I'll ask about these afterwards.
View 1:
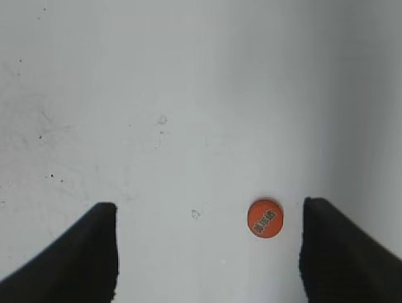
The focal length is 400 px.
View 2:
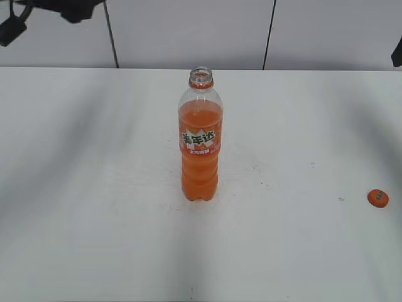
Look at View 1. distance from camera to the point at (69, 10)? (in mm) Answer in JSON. {"estimate_mm": 341}
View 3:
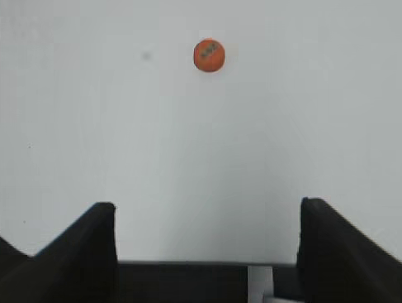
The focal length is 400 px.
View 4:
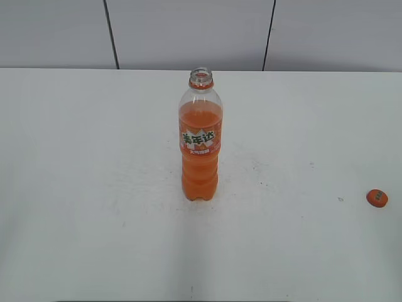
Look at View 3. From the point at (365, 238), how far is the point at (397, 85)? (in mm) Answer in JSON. {"estimate_mm": 322}
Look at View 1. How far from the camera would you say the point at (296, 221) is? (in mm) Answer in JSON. {"estimate_mm": 337}
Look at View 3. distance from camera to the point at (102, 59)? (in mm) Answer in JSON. {"estimate_mm": 373}
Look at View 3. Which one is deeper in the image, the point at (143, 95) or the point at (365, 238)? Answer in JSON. {"estimate": "point at (143, 95)"}
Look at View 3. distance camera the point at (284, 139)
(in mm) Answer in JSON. {"estimate_mm": 350}
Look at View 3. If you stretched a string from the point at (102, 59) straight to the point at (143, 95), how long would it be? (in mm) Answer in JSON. {"estimate_mm": 52}
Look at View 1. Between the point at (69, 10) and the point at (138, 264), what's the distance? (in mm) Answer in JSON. {"estimate_mm": 226}
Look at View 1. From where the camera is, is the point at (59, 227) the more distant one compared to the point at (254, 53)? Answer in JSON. {"estimate": true}
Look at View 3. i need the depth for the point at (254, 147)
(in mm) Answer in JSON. {"estimate_mm": 347}
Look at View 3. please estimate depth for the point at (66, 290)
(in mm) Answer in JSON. {"estimate_mm": 83}
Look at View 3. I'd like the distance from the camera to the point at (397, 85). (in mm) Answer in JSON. {"estimate_mm": 370}
